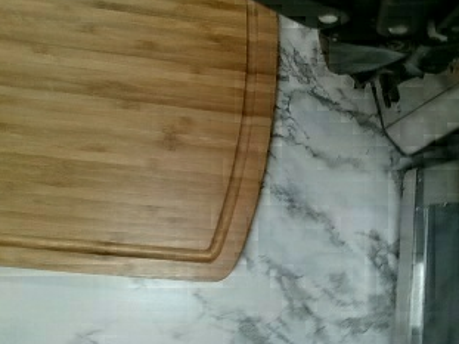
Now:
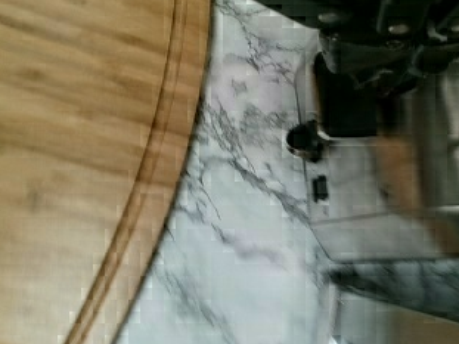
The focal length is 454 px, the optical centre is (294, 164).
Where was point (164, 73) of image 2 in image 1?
[247, 26]
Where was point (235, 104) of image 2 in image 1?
[304, 44]
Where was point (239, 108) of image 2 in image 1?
[309, 47]
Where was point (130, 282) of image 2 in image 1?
[251, 194]
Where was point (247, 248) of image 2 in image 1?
[334, 159]
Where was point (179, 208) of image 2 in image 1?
[276, 135]
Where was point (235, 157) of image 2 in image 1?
[312, 87]
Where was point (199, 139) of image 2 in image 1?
[281, 78]
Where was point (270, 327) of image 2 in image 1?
[364, 217]
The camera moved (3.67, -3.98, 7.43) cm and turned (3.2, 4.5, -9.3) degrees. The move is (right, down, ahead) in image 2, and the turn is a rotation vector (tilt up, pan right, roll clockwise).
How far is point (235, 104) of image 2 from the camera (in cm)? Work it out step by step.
Same point in image 1: (304, 44)
Lens distortion: small
Corrected for the turn = (304, 44) rotated by (-3.2, -4.5, 9.3) degrees = (286, 71)
Shift in x = 286 - 235 = 51 px
Pixels from centre = 286 - 294 = -8 px
Depth = (focal length · move right - pixels from centre · move ahead) / shift = (454 · 3.67 - (-8) · 7.43) / 51 = (1666.18 - (-59.44)) / 51 = 1725.62 / 51 = 33.8 cm
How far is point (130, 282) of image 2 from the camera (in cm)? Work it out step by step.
Same point in image 1: (251, 194)
Lens distortion: small
Corrected for the turn = (251, 194) rotated by (-3.2, -4.5, 9.3) degrees = (208, 210)
Shift in x = 208 - 130 = 78 px
Pixels from centre = 208 - 294 = -86 px
Depth = (focal length · move right - pixels from centre · move ahead) / shift = (454 · 3.67 - (-86) · 7.43) / 78 = (1666.18 - (-638.98)) / 78 = 2305.16 / 78 = 29.6 cm
